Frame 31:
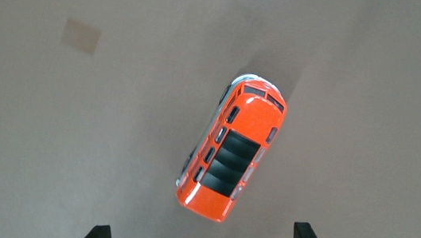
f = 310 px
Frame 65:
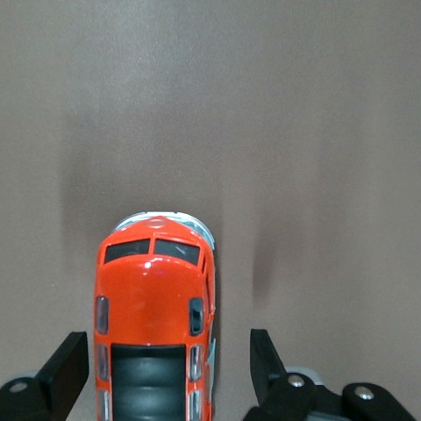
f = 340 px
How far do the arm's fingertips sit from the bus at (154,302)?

5.1 centimeters

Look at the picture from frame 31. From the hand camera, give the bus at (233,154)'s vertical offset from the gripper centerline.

up by 2.4 centimeters

